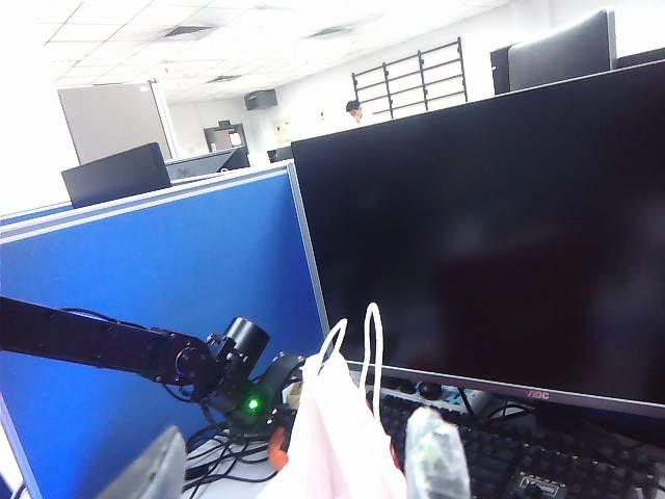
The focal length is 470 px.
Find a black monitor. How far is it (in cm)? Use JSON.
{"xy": [488, 230], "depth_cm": 55.8}
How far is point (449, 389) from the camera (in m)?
0.82
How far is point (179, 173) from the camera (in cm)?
162.2
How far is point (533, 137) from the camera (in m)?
0.50
